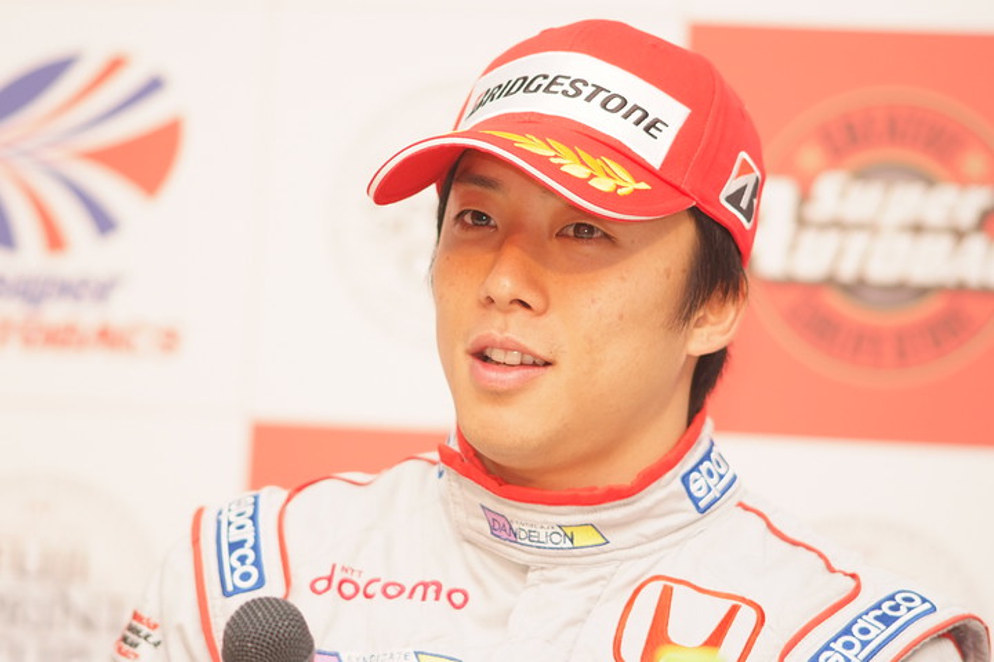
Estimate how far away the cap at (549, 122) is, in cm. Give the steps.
Endpoints: (378, 168), (756, 229)
Physical size ≈ 20.6 cm
Size in pixels = √((756 - 378)² + (229 - 168)²) = 383 px
Focal length ≈ 7410 px
Depth = focal length · physical size / size in pixels = 7410 · 20.6 / 383 = 398.6 cm
